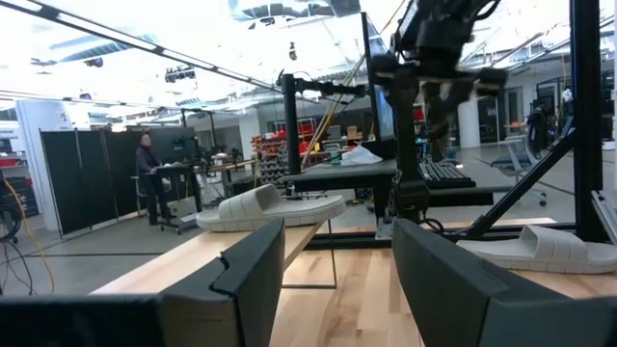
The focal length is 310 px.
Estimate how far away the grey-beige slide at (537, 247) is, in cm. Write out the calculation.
True size ≈ 9.5 cm
Edge pixels: (535, 270), (539, 226)
Size in the image = √((539 - 535)² + (270 - 226)²) = 44 px
Depth = focal length × true size / size in the image = 310 × 9.5 / 44 = 66.9 cm
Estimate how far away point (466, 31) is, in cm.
41.1
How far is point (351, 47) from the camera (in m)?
4.927
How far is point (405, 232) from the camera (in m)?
0.093
